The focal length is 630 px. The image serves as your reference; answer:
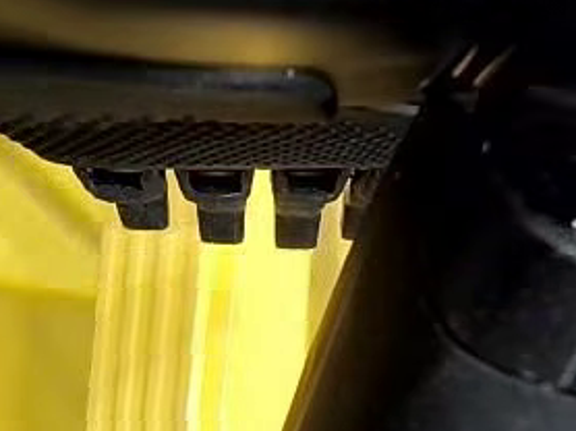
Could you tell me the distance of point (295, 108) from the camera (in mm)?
63

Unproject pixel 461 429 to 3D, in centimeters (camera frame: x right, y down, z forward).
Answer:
(1.7, 2.1, 6.0)

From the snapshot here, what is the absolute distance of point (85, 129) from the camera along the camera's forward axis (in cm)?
8.1

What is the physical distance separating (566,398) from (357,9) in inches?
1.55

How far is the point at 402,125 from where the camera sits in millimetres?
73

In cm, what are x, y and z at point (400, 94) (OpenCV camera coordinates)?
(1.1, -1.2, 6.3)

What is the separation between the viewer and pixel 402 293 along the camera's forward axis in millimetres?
61

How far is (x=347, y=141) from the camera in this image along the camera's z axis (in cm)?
7.9

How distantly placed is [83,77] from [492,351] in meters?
0.05

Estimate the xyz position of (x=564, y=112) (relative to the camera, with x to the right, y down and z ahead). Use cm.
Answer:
(2.4, -0.9, 5.7)

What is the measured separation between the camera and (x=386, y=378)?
0.206 feet

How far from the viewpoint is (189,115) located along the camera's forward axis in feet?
0.22

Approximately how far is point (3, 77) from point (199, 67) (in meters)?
0.02

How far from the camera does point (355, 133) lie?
76 millimetres

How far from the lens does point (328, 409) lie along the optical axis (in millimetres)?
70
